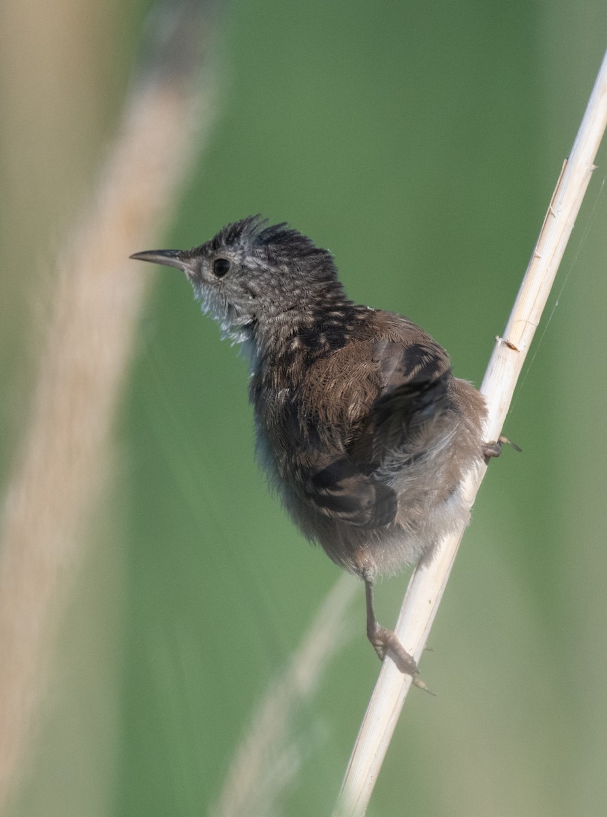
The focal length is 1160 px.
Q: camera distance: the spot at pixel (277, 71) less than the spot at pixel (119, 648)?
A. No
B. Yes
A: A.
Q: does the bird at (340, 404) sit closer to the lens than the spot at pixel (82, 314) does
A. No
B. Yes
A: A.
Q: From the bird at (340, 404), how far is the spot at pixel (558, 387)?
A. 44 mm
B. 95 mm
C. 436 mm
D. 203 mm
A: A.
